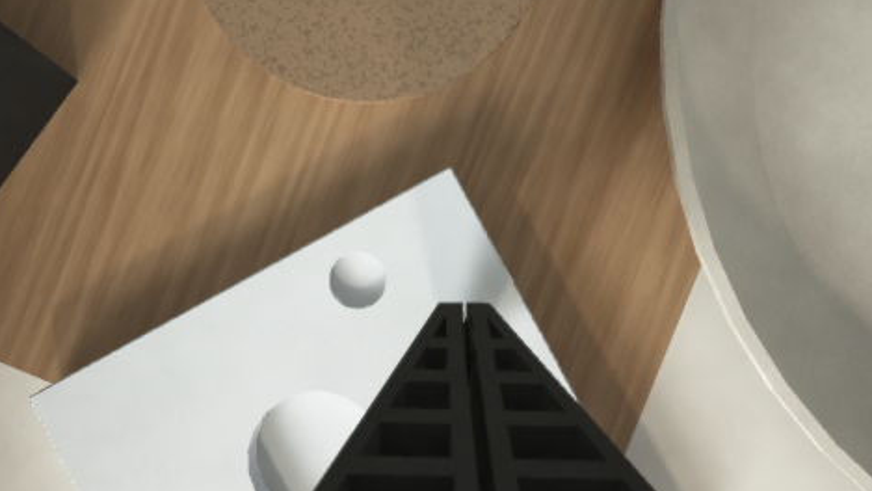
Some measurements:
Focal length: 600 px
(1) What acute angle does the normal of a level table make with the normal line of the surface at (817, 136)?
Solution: Approx. 0°.
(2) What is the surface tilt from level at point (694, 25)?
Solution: Approx. 34°.
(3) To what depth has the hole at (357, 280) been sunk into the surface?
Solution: Approx. 0.3 cm.
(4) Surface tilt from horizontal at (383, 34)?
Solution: Approx. 0°.
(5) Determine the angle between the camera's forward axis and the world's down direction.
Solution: Approx. 3°.
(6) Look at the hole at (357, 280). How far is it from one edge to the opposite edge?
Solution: Approx. 1.5 cm.
